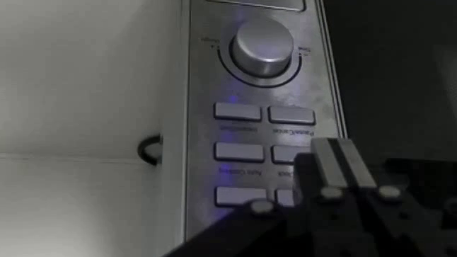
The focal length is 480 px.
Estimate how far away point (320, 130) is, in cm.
23.4
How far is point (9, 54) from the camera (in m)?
0.374
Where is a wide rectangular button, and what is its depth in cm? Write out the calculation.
Position in the image: (238, 152)
Edges: (214, 151), (263, 153)
Apparent size = √((263 - 214)² + (153 - 151)²) = 49 px
Physical size ≈ 2.2 cm
Distance = focal length · physical size / apparent size = 480 · 2.2 / 49 = 21.6 cm
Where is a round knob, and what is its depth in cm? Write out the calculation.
Position in the image: (263, 40)
Edges: (235, 37), (290, 58)
Apparent size = √((290 - 235)² + (58 - 37)²) = 59 px
Physical size ≈ 2.9 cm
Distance = focal length · physical size / apparent size = 480 · 2.9 / 59 = 23.6 cm
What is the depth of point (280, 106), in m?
0.238
